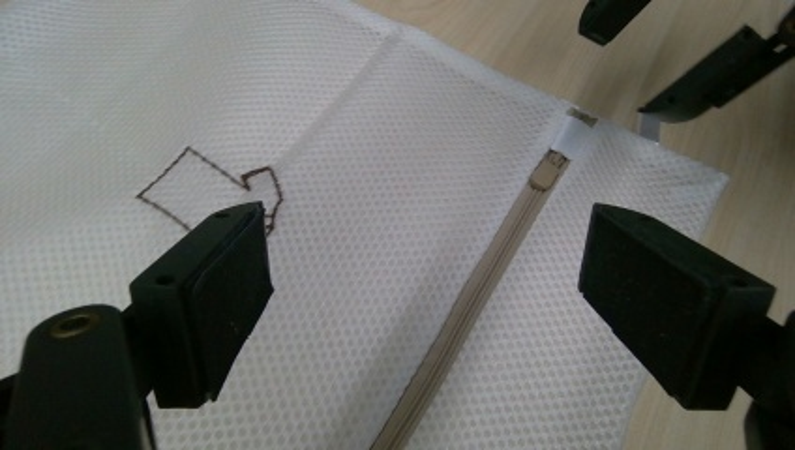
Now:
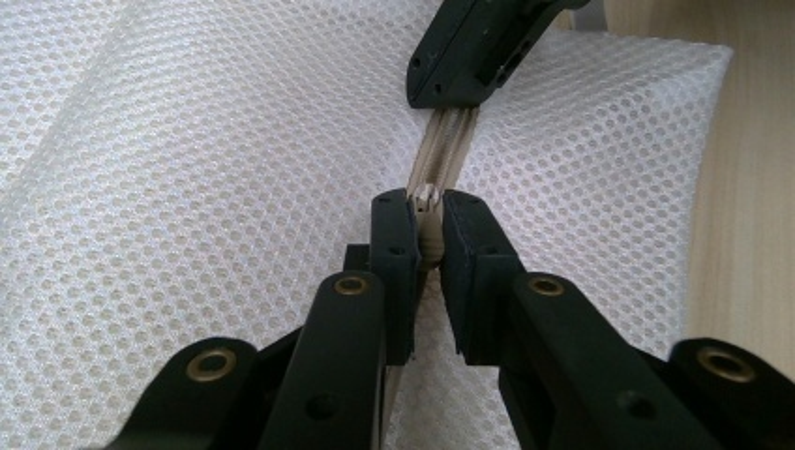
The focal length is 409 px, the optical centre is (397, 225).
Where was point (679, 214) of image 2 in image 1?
hidden
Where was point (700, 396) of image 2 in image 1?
on the gripper
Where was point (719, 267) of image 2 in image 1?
hidden
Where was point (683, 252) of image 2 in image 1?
hidden
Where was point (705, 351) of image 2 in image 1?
on the gripper
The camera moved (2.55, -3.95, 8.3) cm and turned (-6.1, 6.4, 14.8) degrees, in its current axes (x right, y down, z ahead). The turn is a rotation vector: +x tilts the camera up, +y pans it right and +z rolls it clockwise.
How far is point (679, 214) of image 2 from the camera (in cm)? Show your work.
Same point in image 1: hidden, so can't triangulate
Estimated depth ≈ 13.0 cm
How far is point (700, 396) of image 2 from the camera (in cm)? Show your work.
Same point in image 1: it moves with the camera, so can't triangulate
Estimated depth ≈ 5.3 cm
